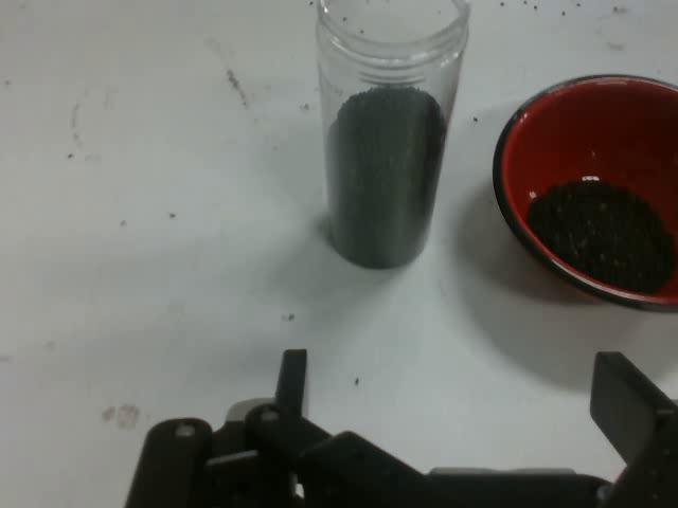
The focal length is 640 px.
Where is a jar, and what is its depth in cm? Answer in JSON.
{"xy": [390, 139], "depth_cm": 28.8}
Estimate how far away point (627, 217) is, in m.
0.393
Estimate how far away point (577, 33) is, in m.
0.490
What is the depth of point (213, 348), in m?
0.371
